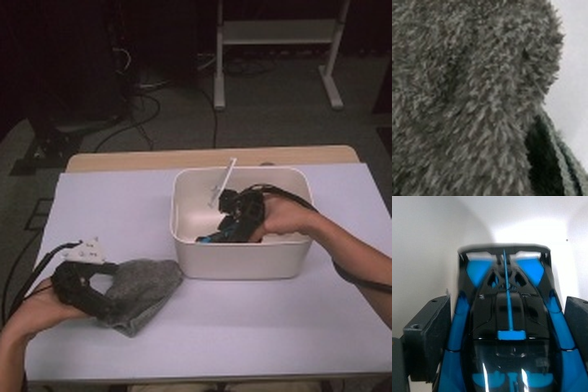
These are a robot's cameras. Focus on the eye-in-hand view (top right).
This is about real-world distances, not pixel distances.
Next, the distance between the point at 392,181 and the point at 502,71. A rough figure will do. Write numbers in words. two inches
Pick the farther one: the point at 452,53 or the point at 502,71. the point at 452,53
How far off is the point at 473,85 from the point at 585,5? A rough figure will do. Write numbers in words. six inches
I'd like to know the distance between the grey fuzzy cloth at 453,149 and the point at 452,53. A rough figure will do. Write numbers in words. two inches
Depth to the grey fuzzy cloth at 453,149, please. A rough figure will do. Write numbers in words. four inches
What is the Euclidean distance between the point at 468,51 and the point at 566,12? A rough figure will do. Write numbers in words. five inches
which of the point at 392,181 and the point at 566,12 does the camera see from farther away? the point at 566,12
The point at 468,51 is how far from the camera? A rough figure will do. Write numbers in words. five inches
